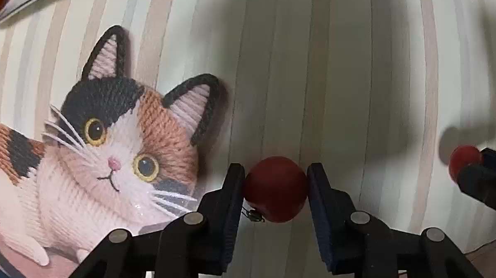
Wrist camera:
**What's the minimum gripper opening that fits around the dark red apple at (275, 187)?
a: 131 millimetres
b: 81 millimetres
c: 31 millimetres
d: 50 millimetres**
c

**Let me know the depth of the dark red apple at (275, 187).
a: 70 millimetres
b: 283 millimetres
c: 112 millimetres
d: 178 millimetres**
c

